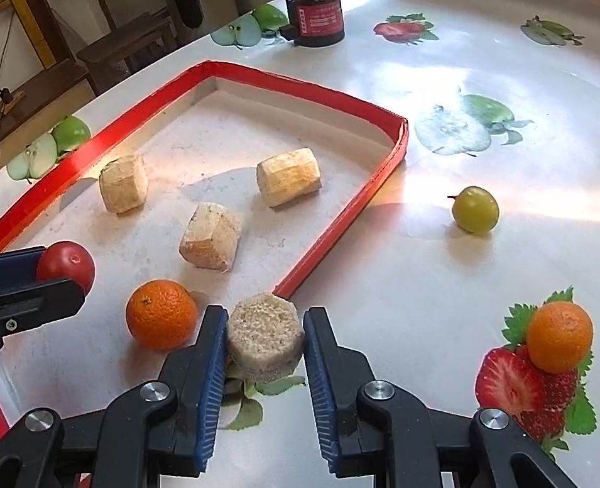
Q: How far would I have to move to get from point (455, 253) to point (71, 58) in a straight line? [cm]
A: Straight line: 209.3 cm.
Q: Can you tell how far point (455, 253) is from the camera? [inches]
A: Approximately 8.1 in.
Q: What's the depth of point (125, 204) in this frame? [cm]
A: Point (125, 204) sits about 24.3 cm away.
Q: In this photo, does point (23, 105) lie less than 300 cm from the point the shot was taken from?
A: yes
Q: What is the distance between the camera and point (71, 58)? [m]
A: 1.579 m, roughly.
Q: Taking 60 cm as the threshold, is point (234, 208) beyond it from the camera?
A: no
